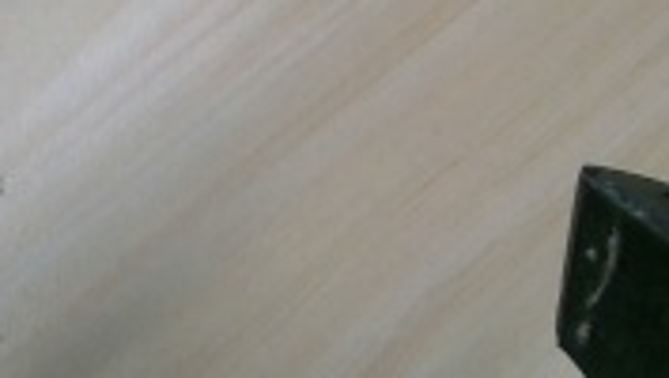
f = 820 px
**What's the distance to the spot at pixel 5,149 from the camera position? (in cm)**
15.4 centimeters

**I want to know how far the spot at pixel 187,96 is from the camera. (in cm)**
17.1 centimeters

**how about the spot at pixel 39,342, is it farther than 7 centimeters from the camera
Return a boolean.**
true

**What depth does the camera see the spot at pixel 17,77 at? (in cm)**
15.9 centimeters

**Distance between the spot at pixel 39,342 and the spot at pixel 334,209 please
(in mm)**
66 millimeters

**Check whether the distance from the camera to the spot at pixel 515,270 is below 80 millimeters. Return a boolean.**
false

